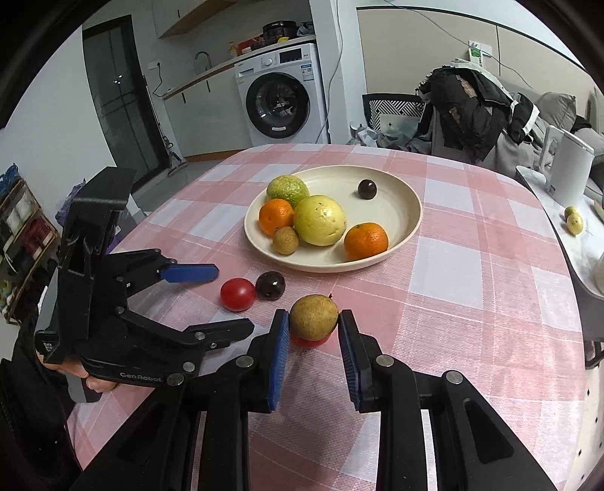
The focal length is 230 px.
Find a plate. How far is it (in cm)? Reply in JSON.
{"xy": [395, 207], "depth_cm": 24.2}
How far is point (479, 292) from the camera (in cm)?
15.4
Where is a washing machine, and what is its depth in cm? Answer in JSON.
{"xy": [279, 84], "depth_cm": 129.8}
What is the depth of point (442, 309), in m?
0.153
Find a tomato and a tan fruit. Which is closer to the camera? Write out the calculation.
Tomato: pixel (238, 292), depth: about 17.8 cm
Tan fruit: pixel (313, 316), depth: about 12.1 cm
Compare the depths: 12.1 < 17.8
Answer: tan fruit
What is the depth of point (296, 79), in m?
1.196
